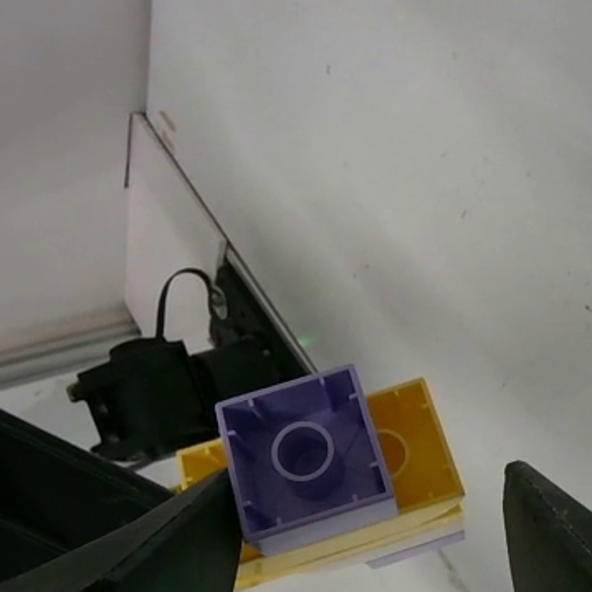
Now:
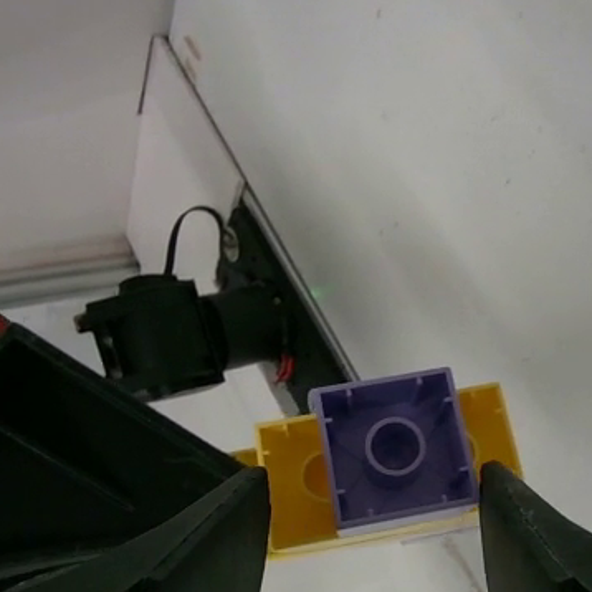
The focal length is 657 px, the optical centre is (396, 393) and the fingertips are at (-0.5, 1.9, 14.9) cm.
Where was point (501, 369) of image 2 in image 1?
[485, 396]
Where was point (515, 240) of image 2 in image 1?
[481, 268]
